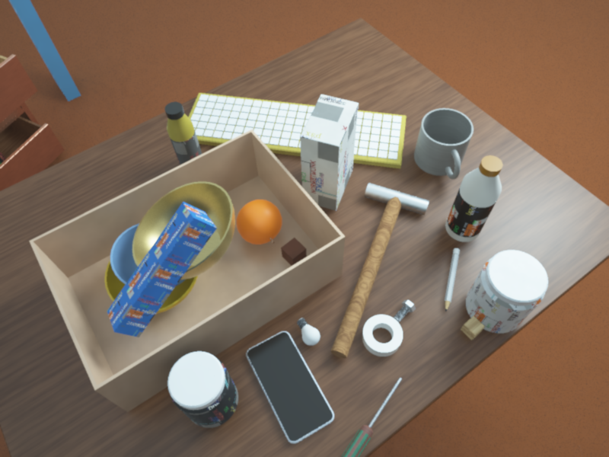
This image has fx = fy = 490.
Question: Distance of the bulb at pixel (308, 333) from the lens (millimeters)? Digits only.
Answer: 724

Question: farther from camera: the hammer at pixel (374, 260) or the jar at pixel (506, 291)?
Answer: hammer

Question: Tell me how far it is between the hammer at pixel (374, 260) and the surface at (128, 273). (Unit: millimeters) Digits only.
Answer: 386

Question: For this image, determine the depth of the keyboard at pixel (288, 126). (Unit: millimeters) Digits only.
Answer: 964

